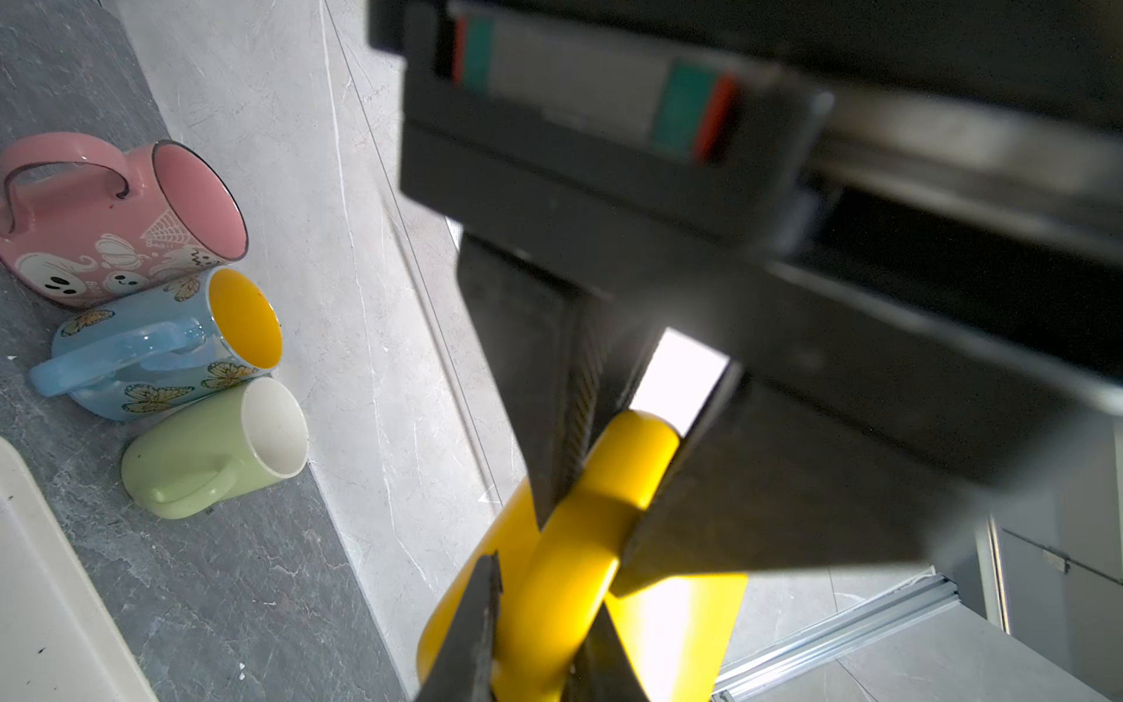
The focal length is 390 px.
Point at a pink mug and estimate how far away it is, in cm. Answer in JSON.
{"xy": [126, 225], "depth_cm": 26.7}
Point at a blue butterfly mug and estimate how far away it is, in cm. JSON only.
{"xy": [189, 337], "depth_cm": 26.6}
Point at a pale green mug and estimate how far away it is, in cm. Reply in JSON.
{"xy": [228, 447], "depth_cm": 28.9}
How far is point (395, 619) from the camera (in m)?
0.62
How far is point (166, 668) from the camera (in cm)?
28.5
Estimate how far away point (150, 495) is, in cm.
29.2
